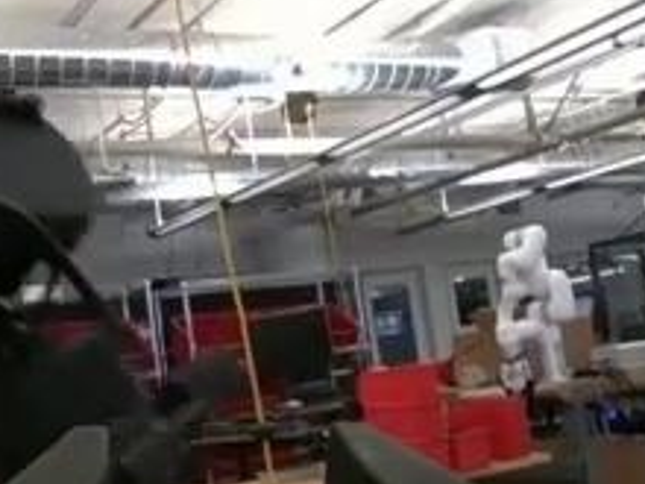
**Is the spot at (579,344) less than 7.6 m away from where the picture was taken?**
yes

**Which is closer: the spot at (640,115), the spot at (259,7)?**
the spot at (259,7)

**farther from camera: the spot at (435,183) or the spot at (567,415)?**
the spot at (435,183)

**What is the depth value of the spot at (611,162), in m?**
5.83 m

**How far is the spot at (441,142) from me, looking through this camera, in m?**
5.72 m

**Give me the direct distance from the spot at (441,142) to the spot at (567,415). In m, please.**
2.40 m

